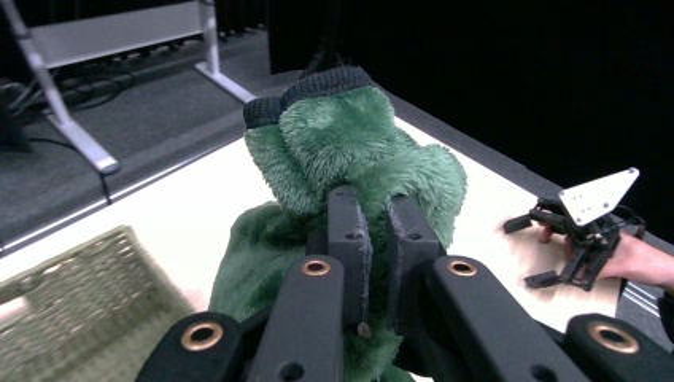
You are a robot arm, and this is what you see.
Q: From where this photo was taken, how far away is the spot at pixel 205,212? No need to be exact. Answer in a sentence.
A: Along the camera's viewing axis, the spot at pixel 205,212 is 0.5 m out.
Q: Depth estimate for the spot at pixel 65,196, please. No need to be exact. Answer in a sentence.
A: In camera coordinates, the spot at pixel 65,196 has a depth of 1.2 m.
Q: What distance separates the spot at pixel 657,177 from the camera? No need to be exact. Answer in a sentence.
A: The z-distance from the camera to the spot at pixel 657,177 is 1.2 m.
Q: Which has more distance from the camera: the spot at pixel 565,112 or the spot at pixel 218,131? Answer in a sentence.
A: For the spot at pixel 218,131 versus the spot at pixel 565,112, the deeper object is the spot at pixel 218,131.
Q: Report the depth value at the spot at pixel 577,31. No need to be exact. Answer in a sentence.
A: The spot at pixel 577,31 has a depth from the camera of 1.1 m.
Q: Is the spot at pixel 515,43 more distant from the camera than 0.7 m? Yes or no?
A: Yes.
